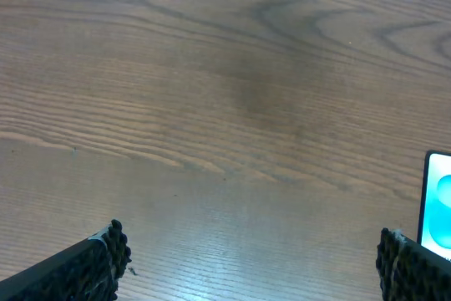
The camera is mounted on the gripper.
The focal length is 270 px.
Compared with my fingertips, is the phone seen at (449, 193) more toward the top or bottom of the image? top
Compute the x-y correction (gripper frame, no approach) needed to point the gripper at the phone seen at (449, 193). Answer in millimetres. right 276 and down 149
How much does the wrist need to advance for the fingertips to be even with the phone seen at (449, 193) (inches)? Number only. 9.6
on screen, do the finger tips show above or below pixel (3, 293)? above
